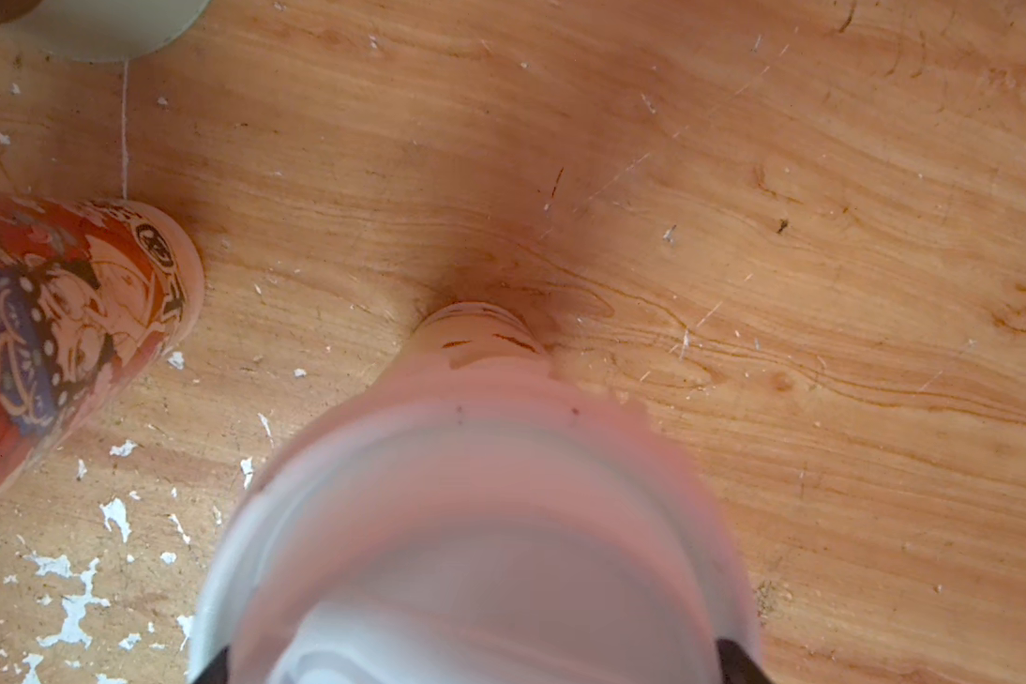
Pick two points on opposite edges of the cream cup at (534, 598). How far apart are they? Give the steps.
Actual size ~ 8.1 cm
Opposite edges: (200, 598), (752, 598)
Size in pixels = 752 - 200 = 552 px
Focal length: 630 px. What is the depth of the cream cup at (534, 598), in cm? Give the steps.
Depth = focal length * actual size / size in pixels = 630 * 8.1 / 552 = 9.2 cm
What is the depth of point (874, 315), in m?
0.270
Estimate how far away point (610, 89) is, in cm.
24.9
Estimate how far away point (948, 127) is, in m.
0.256
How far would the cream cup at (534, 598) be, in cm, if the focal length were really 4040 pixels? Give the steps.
Depth = focal length * actual size / size in pixels = 4040 * 8.1 / 552 = 59.3 cm
